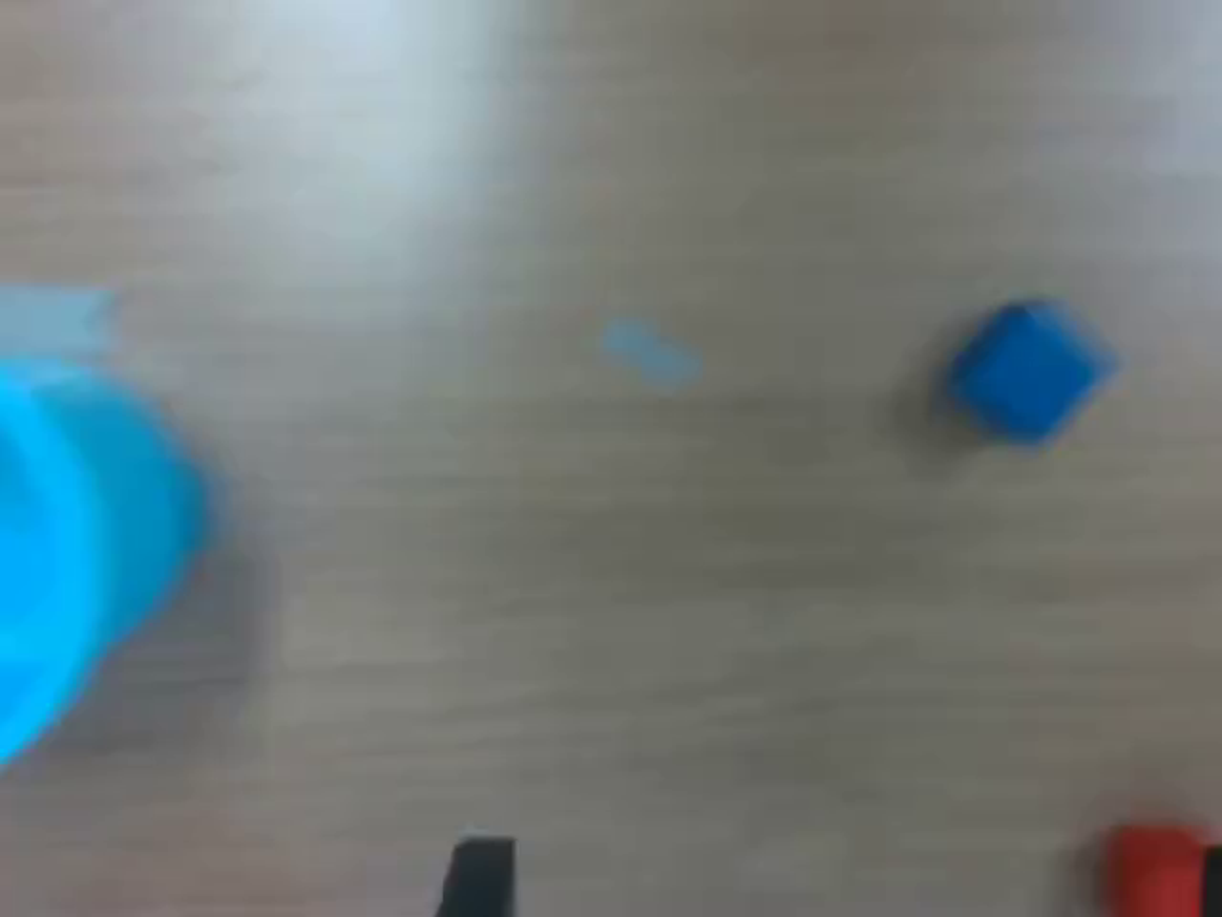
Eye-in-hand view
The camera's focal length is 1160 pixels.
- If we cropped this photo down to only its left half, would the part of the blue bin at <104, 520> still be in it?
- yes
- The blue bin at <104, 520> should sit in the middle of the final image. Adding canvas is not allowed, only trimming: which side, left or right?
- right
